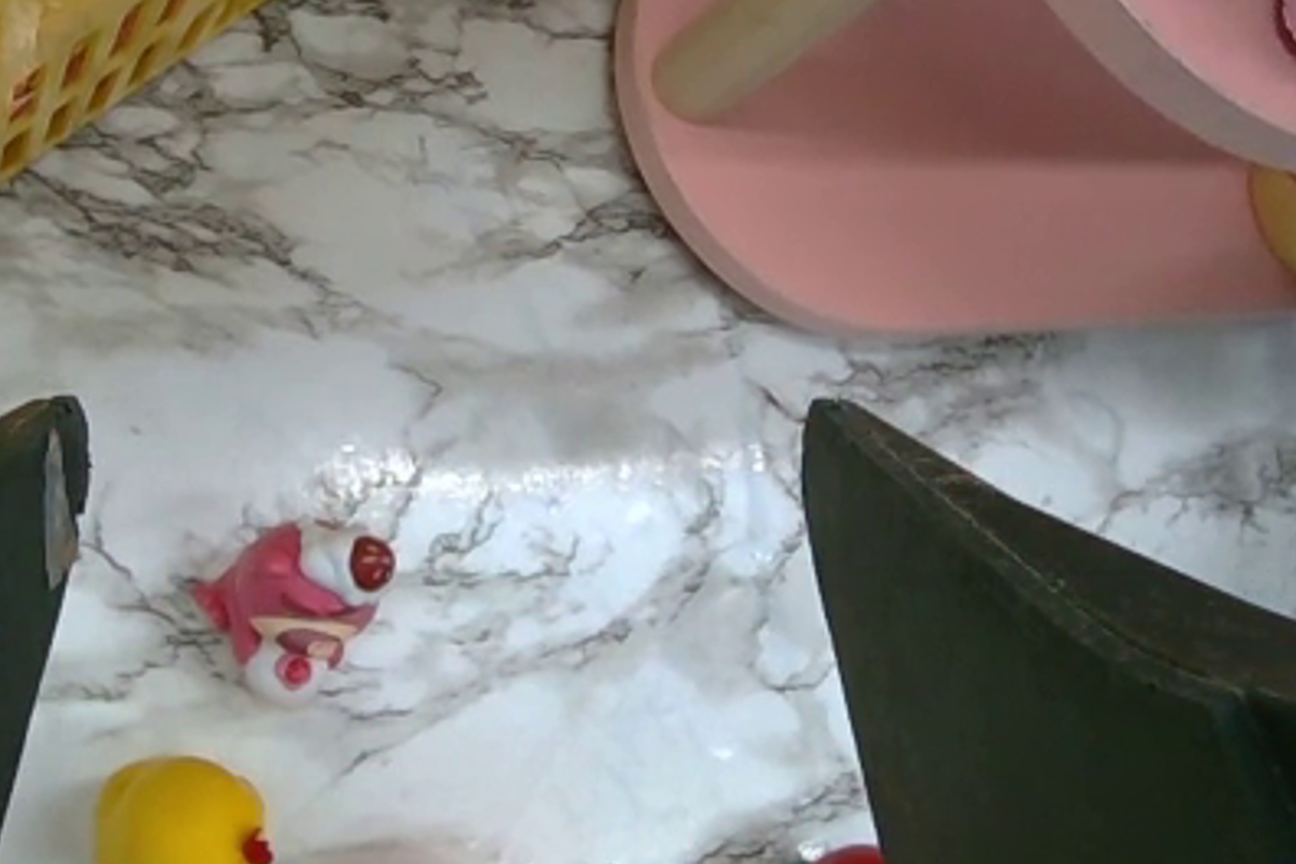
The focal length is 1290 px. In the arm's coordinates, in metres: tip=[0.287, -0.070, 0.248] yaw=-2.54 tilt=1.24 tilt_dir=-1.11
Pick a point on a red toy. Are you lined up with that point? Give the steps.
Red toy: at (299, 594)
Going straight down, the gripper lands at: (163, 602)
Error right in the image ≈ 0.026 m
Error up in the image ≈ -0.002 m
Image right, in the arm's axes = (cos(yaw), sin(yaw)) = (cos(-2.54), sin(-2.54)) = (-0.824, -0.566)
Image up, in the arm's axes = (-sin(yaw), cos(yaw)) = (0.566, -0.824)
Move = error right × image right + error up × image up = 0.026 × (-0.824, -0.566) + (-0.002) × (0.566, -0.824) = (-0.023, -0.013) m
Goal = tip + move = (0.287, -0.070) + (-0.023, -0.013) = (0.264, -0.083) m
Distance to move = √((-0.023)² + (-0.013)²) = 0.026 m
Lined up (within 0.02 m)? 0.026 ≥ 0.02, so no
